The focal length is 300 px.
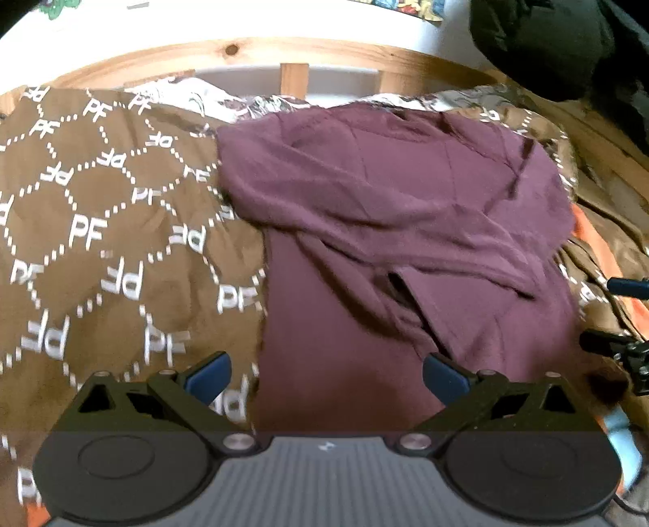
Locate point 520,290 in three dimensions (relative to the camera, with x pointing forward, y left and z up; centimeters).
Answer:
(24.8, -18.2, -0.7)

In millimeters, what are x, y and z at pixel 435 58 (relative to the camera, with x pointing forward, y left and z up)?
(461, -215, 454)

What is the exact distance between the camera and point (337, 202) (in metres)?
0.28

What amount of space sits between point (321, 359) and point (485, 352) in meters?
0.13

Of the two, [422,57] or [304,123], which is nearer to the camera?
[304,123]

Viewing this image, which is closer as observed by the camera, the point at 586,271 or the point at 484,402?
the point at 484,402

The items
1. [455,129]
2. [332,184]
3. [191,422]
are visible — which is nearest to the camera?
[191,422]

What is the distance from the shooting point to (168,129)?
300mm

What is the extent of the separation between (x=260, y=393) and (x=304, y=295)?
0.08 m

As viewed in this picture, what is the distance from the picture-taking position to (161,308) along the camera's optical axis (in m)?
0.19

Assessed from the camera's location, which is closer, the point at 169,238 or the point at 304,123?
the point at 169,238

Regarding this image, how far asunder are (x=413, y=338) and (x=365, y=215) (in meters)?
0.13

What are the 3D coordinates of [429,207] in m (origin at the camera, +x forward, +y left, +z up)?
(0.291, -0.102, 0.076)

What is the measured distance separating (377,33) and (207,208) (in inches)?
19.91

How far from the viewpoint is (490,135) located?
370mm

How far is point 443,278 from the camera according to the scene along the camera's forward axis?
0.25 meters

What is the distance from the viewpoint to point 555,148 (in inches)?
13.47

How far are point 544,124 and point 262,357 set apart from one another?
0.55 meters

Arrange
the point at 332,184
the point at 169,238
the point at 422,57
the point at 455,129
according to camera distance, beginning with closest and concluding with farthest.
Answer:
the point at 169,238
the point at 332,184
the point at 455,129
the point at 422,57

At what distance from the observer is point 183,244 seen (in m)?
0.23

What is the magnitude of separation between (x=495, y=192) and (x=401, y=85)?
0.31 metres

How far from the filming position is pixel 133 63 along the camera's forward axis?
0.29 m

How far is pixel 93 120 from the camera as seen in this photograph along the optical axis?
0.713 ft
